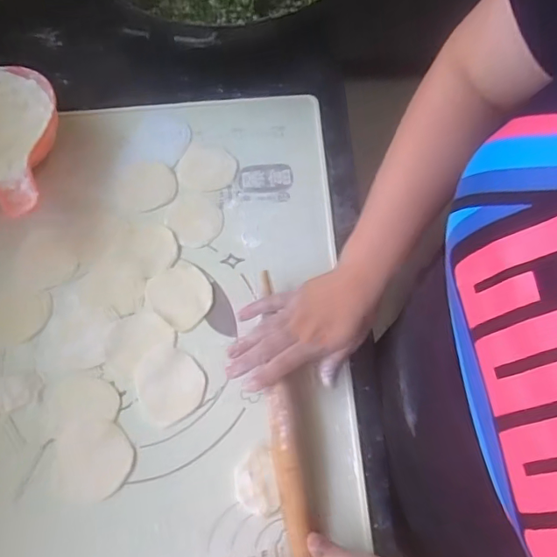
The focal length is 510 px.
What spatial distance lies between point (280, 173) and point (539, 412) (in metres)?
0.438

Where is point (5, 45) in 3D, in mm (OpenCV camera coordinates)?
(-378, -322, 706)

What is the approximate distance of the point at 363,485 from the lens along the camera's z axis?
45.4 centimetres

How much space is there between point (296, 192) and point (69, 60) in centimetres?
37.5

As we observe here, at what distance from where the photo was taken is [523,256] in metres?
0.221

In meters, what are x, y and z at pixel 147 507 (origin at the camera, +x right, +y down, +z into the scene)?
(-0.117, 0.204, 0.453)

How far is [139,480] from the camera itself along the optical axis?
462 millimetres

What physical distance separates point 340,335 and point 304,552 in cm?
18.0

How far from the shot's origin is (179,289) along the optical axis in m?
0.539

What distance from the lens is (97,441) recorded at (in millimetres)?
477

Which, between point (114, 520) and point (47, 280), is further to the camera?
point (47, 280)

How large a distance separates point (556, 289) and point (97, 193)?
513 millimetres

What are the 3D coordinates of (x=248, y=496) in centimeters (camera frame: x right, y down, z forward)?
(-2.6, 19.1, 44.7)

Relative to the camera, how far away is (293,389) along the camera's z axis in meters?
0.461

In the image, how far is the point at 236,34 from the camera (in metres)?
0.558

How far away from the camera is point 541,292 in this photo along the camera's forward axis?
0.213 m

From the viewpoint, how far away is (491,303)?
0.233 metres

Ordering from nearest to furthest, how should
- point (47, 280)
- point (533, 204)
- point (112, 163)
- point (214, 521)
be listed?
point (533, 204), point (214, 521), point (47, 280), point (112, 163)

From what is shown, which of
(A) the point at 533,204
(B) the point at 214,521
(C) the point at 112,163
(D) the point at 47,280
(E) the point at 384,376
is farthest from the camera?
(C) the point at 112,163

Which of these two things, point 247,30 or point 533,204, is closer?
point 533,204

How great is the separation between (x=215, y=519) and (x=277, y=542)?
0.186 feet

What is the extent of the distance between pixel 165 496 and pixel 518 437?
1.113ft

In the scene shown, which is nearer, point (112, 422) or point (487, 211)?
point (487, 211)
